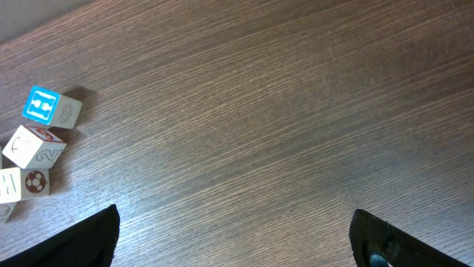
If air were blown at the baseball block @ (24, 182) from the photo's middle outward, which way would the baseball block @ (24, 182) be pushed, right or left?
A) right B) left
B) left
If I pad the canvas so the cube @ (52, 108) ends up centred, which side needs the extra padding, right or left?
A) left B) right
A) left
